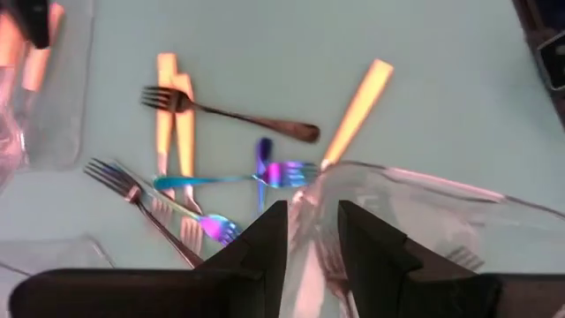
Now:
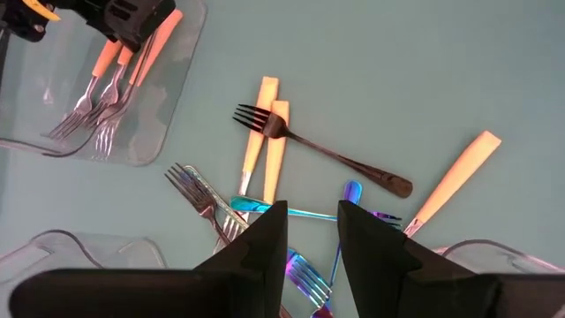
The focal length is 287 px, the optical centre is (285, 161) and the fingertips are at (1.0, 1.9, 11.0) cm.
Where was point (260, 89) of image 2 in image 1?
[158, 67]
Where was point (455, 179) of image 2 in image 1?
[354, 113]
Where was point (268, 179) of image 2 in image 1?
[184, 154]
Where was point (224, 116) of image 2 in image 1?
[131, 102]
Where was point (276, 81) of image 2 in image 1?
[172, 56]
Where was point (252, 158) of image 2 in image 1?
[165, 137]
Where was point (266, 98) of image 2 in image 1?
[165, 75]
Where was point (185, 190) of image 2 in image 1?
[110, 182]
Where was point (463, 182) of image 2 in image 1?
[362, 114]
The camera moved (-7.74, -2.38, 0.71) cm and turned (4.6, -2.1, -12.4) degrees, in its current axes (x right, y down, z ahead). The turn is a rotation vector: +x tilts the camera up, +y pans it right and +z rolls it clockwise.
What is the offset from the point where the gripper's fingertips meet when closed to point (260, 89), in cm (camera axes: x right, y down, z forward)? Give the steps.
In image 1: (158, 67)
Lens distortion: small
Without the rotation = (158, 67) rotated by (-4.6, 2.1, 12.4) degrees = (193, 70)
Disparity in x = 193 - 260 = -67 px
Pixels from centre = 193 - 285 = -92 px
Depth = (focal length · move right - pixels from centre · move ahead) / disparity = (287 · (-7.74) - (-92) · 0.71) / (-67) = (-2221.38 - (-65.32)) / (-67) = -2156.06 / (-67) = 32.2 cm
Right of the camera = (x - centre x) · depth / focal length = (260 - 285) · 32.2 / 287 = -2.8 cm
Down from the camera = (y - centre y) · depth / focal length = (89 - 161) · 32.2 / 287 = -8.1 cm
Offset = (right, down, depth) - fingertips = (-2.8, -8.1, 32.2) - (1.0, 1.9, 11.0) = (-3.8, -10.0, 21.2) cm
If I closed now, would that point be between the fingertips? no
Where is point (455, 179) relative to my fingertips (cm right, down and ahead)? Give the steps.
In image 1: (354, 113)
Lens distortion: small
Without the rotation = (354, 113) rotated by (-4.6, 2.1, 12.4) degrees = (371, 153)
Disparity in x = 371 - 455 = -84 px
Pixels from centre = 371 - 285 = 86 px
Depth = (focal length · move right - pixels from centre · move ahead) / disparity = (287 · (-7.74) - 86 · 0.71) / (-84) = (-2221.38 - 61.06) / (-84) = -2282.44 / (-84) = 27.2 cm
Right of the camera = (x - centre x) · depth / focal length = (455 - 285) · 27.2 / 287 = 16.1 cm
Down from the camera = (y - centre y) · depth / focal length = (179 - 161) · 27.2 / 287 = 1.7 cm
Offset = (right, down, depth) - fingertips = (16.1, 1.7, 27.2) - (1.0, 1.9, 11.0) = (15.1, -0.2, 16.2) cm
If I closed now, would that point be between the fingertips? no
